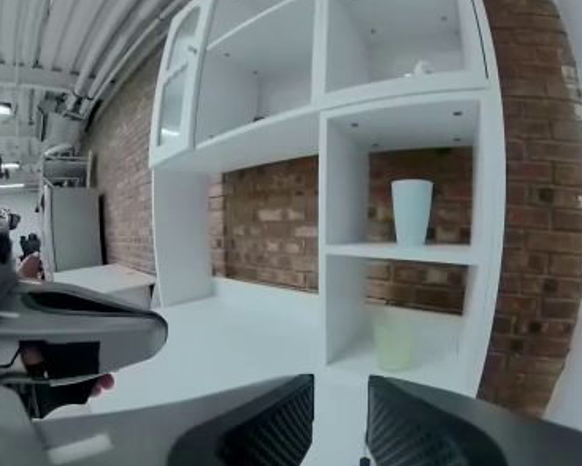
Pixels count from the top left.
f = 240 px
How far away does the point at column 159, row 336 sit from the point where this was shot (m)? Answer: Around 0.146 metres.
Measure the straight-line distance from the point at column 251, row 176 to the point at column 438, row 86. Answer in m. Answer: Roughly 0.788 metres in a straight line.
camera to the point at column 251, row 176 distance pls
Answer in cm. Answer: Maybe 99.2 centimetres.
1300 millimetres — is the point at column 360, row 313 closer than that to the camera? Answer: yes
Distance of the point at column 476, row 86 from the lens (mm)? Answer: Roughly 263 millimetres.
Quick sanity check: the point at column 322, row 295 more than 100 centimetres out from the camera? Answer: no
